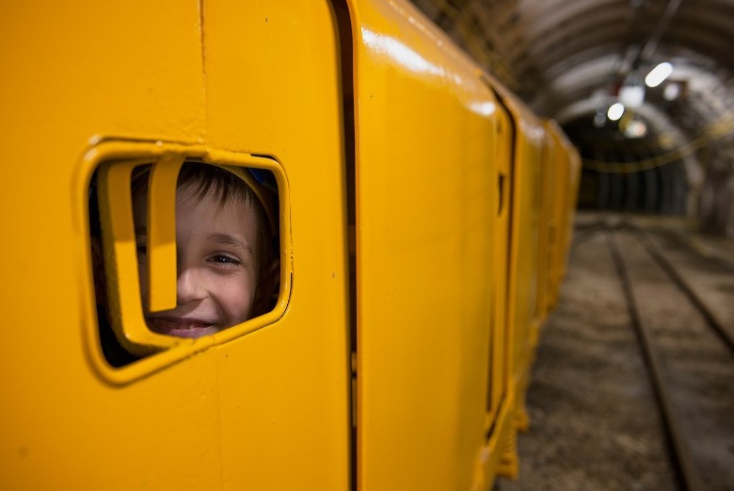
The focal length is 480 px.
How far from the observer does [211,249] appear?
3.03 ft

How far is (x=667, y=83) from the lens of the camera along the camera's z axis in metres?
12.6

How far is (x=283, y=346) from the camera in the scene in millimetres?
853

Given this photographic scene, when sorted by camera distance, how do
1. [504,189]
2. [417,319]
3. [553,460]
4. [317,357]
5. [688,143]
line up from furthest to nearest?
[688,143]
[553,460]
[504,189]
[417,319]
[317,357]

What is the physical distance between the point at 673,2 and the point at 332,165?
9.39 m

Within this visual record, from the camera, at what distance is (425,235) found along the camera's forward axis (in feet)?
4.40

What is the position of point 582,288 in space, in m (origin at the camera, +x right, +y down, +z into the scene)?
(4.22, 0.85, 9.51)

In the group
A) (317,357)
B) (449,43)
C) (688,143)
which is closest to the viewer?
(317,357)

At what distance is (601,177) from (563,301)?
23.7 meters

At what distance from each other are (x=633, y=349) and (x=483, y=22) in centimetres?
463

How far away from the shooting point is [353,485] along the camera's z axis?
3.71 feet

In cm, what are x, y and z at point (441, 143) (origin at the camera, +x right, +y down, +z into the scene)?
(22, -30, 142)

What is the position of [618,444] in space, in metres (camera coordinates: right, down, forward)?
(2.07, 1.63, 3.99)

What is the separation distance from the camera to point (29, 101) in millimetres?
510

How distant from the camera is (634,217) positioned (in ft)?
83.3

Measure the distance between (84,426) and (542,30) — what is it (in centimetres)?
915

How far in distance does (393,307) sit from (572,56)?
11555 mm

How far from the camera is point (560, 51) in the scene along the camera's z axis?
10.1 metres

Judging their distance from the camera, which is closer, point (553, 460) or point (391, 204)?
point (391, 204)

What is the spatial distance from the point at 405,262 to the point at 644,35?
11381mm

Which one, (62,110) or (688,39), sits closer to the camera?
(62,110)

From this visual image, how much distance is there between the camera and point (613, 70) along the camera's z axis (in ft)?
43.5
